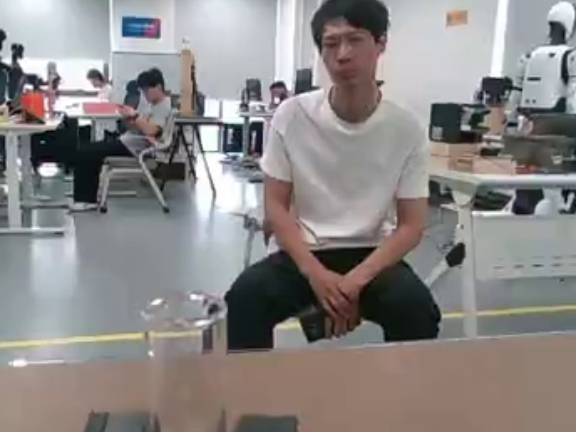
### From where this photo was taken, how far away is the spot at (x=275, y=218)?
Approx. 1743 millimetres.

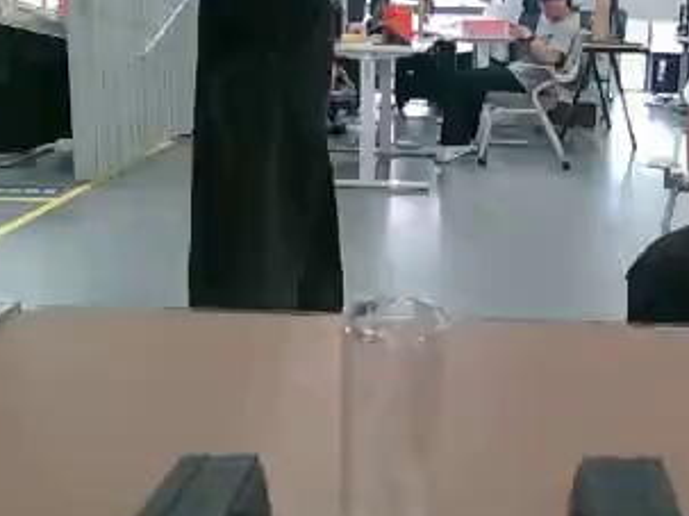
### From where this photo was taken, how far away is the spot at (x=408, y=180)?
Approx. 4761 millimetres.

